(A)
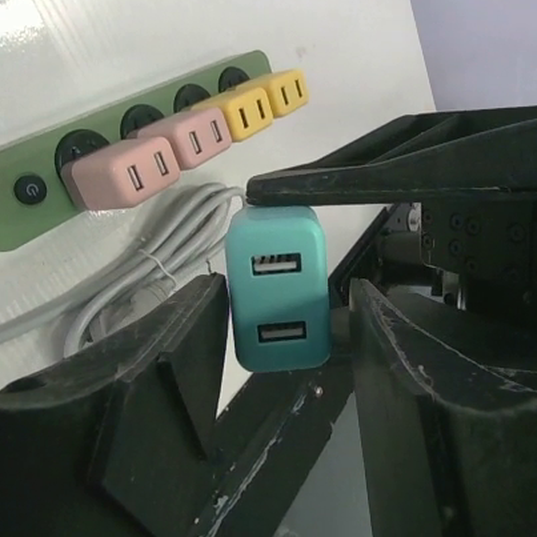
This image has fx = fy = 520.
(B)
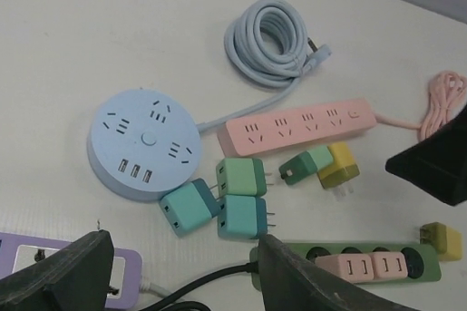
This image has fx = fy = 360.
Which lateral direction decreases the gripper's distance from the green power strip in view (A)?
left

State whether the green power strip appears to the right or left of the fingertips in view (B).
right

